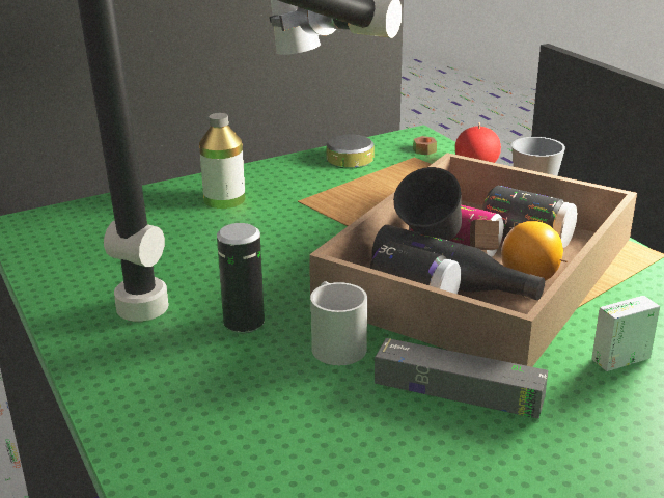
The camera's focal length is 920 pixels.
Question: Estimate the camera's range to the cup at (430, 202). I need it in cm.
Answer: 130.6 cm.

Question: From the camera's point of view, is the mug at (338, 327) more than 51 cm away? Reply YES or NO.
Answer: YES.

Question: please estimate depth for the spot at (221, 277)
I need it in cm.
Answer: 113.3 cm.

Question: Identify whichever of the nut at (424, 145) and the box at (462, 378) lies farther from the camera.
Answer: The nut.

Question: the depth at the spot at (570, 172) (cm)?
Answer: 189.3 cm.

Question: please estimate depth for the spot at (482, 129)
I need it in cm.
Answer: 158.3 cm.

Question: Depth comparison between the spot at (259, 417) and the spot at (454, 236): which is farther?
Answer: The spot at (454, 236).

